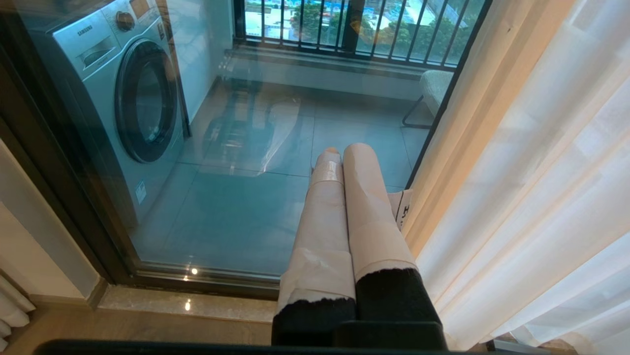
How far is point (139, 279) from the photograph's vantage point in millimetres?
1143

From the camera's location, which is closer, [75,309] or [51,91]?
[51,91]

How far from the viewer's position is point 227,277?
1159mm

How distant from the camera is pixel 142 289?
1162 millimetres

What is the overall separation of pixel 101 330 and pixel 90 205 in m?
0.51

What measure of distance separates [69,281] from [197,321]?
0.41 meters

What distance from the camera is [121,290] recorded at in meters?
1.16

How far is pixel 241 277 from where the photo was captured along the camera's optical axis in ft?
3.77

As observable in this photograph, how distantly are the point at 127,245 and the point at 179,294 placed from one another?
265mm

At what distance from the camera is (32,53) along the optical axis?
1.933ft

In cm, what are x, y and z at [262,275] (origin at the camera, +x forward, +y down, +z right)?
(114.6, 34.1, -19.5)

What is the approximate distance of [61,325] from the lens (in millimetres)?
1073

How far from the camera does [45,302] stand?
1110mm

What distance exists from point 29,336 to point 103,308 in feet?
0.72

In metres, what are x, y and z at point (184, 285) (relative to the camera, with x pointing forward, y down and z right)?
(1.157, 0.383, -0.483)
